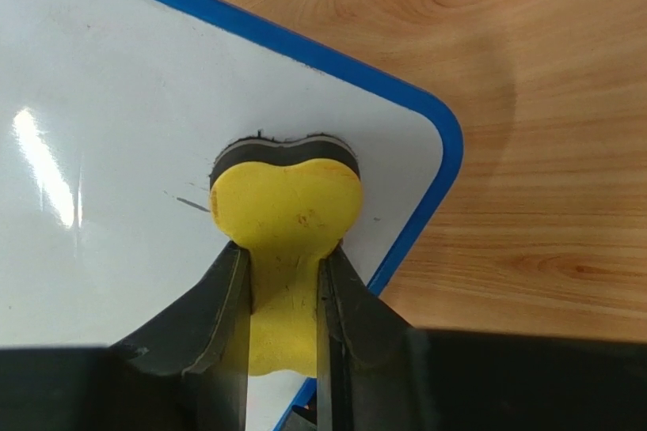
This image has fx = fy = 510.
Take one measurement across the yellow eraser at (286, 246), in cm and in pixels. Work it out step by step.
Actual size ≈ 6.4 cm
Edges: (286, 141), (286, 369)
Size in pixels = 369 − 141 = 228 px
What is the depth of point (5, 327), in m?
0.166
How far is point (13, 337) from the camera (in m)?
0.169
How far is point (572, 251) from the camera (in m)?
0.144
